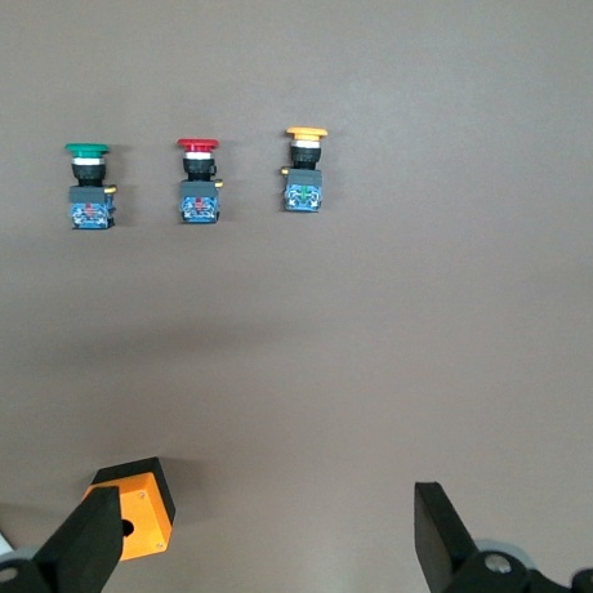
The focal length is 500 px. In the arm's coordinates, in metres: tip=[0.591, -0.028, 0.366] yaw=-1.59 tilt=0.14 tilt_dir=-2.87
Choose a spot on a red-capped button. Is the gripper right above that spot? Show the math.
Red-capped button: at (196, 145)
Where the gripper would land: (272, 282)
Gap right in the image ≈ -0.065 m
Gap up in the image ≈ 0.135 m
Image right, in the arm's axes = (cos(yaw), sin(yaw)) = (cos(-1.59), sin(-1.59)) = (-0.019, -1.000)
Image up, in the arm's axes = (-sin(yaw), cos(yaw)) = (1.000, -0.019)
Move = gap right × image right + gap up × image up = -0.065 × (-0.019, -1.000) + 0.135 × (1.000, -0.019) = (0.136, 0.062) m
New position = tip + move = (0.591, -0.028) + (0.136, 0.062) = (0.727, 0.034) m
Length of the move = √(0.136² + 0.062²) = 0.149 m
Lined up (within 0.02 m)? 0.149 ≥ 0.02, so no
